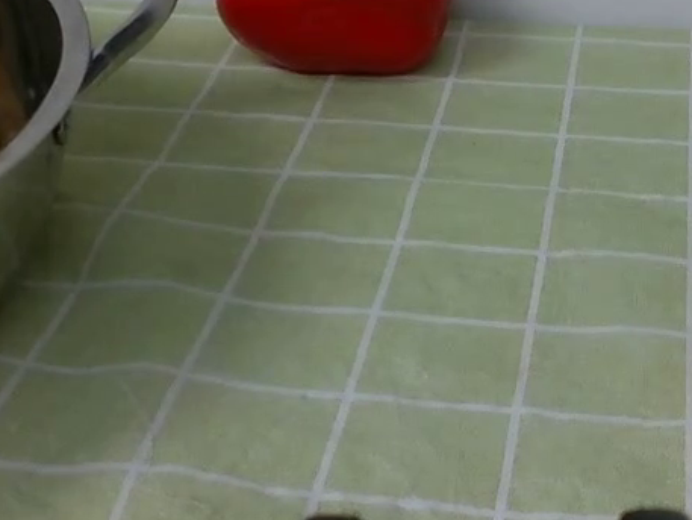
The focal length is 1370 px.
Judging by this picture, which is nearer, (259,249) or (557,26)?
(259,249)

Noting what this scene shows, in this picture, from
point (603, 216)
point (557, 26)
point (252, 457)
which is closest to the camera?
point (252, 457)

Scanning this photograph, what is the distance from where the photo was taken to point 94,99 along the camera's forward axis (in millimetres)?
503

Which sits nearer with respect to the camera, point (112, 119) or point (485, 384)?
point (485, 384)

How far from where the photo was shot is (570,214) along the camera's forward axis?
0.416 metres

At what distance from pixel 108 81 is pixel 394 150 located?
0.122m

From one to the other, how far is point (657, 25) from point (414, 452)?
256mm

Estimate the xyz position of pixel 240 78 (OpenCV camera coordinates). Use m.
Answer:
(-0.039, -0.067, 0.509)

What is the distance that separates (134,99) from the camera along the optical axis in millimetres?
501

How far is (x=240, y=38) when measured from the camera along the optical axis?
500mm

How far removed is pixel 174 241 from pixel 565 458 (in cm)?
14.9

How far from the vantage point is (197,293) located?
1.305 feet

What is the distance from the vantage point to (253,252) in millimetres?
414

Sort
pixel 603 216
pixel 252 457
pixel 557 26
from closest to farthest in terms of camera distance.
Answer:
pixel 252 457, pixel 603 216, pixel 557 26

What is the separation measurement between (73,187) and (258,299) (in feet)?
0.300

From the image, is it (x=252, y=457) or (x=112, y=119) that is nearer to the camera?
(x=252, y=457)

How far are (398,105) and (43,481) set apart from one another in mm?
203

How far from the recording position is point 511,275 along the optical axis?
393 millimetres

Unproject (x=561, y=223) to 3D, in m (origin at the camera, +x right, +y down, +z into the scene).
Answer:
(0.065, -0.011, 0.414)

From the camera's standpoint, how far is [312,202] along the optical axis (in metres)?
0.435

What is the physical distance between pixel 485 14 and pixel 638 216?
0.512ft

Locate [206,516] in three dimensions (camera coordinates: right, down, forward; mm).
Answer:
(-32, 60, 324)

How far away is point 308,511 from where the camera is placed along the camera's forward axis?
12.66 inches
